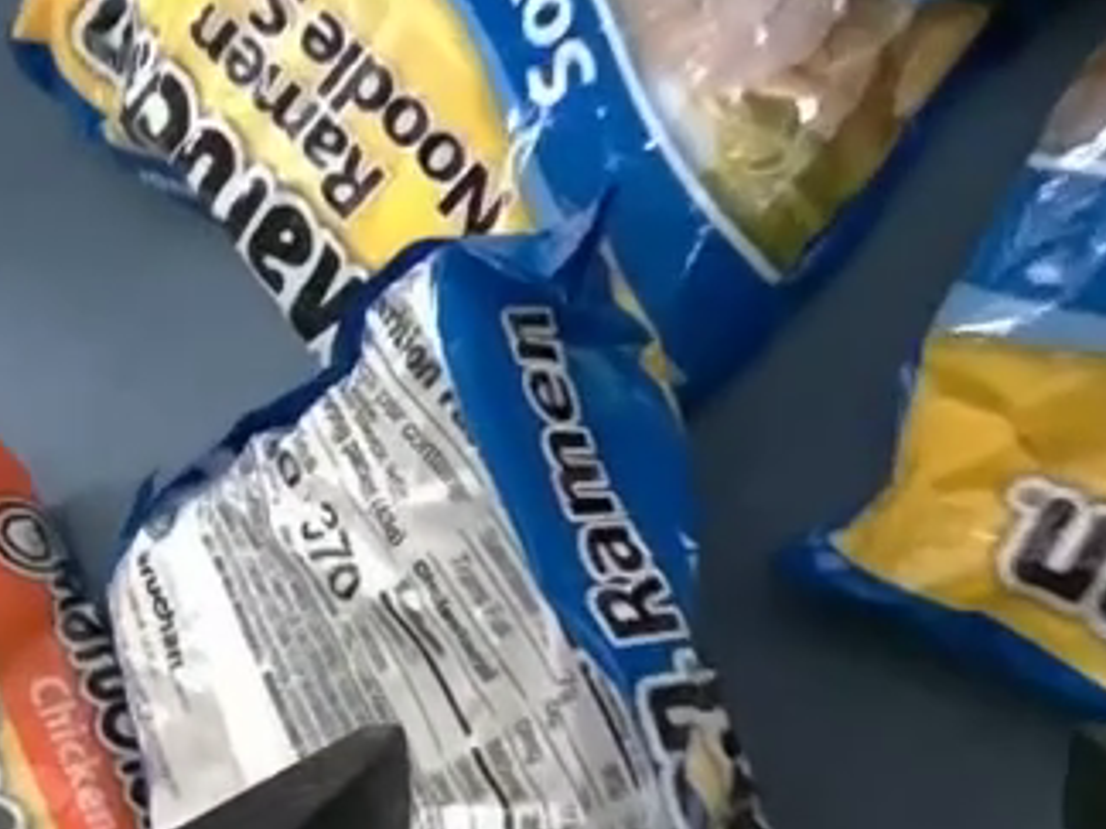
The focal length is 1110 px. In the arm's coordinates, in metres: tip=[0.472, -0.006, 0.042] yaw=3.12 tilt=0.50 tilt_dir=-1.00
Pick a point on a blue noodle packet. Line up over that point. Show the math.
Blue noodle packet: at (561, 639)
Where the gripper would land: (812, 738)
Error right in the image ~ -0.020 m
Error up in the image ~ 0.014 m
Image right, in the arm's axes = (cos(yaw), sin(yaw)) = (cos(3.12), sin(3.12)) = (-1.000, 0.022)
Image up, in the arm's axes = (-sin(yaw), cos(yaw)) = (-0.022, -1.000)
Move = error right * image right + error up * image up = -0.020 * (-1.000, 0.022) + 0.014 * (-0.022, -1.000) = (0.020, -0.014) m
Target = tip + move = (0.472, -0.006) + (0.020, -0.014) = (0.492, -0.020) m
Length of the move = sqrt(0.020**2 + (-0.014)**2) = 0.024 m
Already lined up (within 0.02 m)? 0.024 >= 0.02, so no
